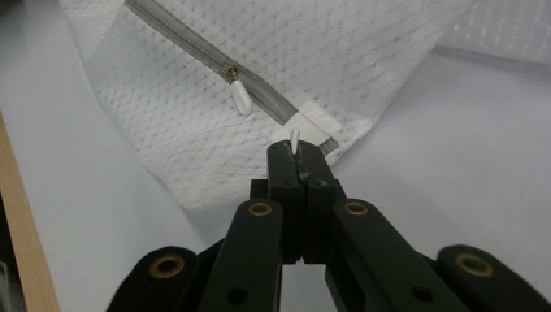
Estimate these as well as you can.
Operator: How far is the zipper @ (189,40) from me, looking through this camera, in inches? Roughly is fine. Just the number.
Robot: 6
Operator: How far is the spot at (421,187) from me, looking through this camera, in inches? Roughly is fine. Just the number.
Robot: 5
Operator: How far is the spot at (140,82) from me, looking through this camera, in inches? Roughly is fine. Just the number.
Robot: 7
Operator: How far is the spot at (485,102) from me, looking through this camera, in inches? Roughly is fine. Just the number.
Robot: 5
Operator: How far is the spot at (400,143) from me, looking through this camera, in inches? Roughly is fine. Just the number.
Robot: 5
